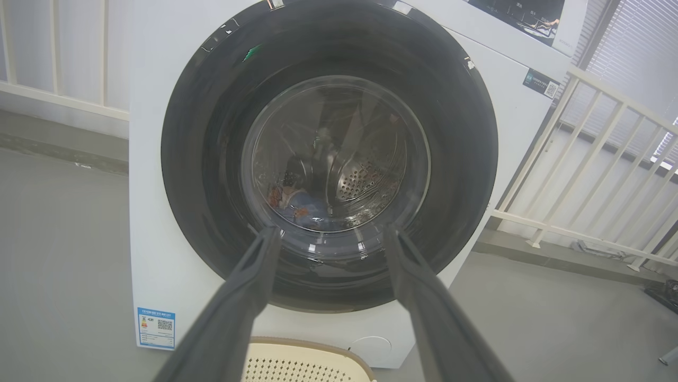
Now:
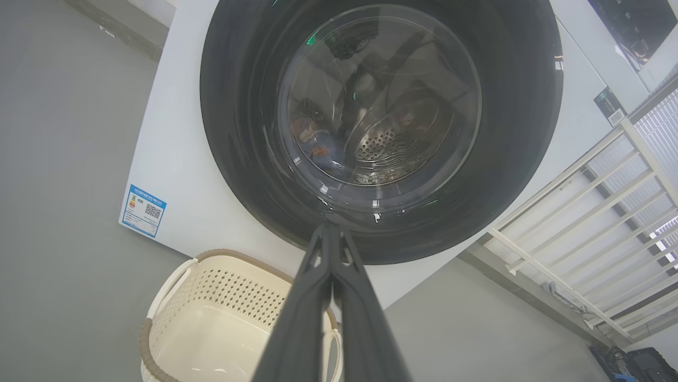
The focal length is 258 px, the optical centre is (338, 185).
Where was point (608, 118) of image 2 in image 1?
[544, 93]
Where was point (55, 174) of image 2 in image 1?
[65, 319]
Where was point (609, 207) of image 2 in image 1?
[599, 149]
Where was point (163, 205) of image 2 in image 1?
[172, 316]
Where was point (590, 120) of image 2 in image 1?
[527, 101]
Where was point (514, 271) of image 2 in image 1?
[537, 244]
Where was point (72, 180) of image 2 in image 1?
[82, 318]
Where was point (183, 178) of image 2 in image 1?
[182, 284]
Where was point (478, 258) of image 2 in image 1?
[495, 245]
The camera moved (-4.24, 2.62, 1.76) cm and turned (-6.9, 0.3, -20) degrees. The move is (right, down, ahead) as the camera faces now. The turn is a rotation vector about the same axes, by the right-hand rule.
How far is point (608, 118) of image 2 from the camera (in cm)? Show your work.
Match in image 1: (544, 93)
Lens distortion: too large to triangulate
Estimated depth ≈ 35.0 cm
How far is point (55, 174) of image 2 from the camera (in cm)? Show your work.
Match in image 1: (65, 319)
Lens distortion: too large to triangulate
Estimated depth ≈ 47.5 cm
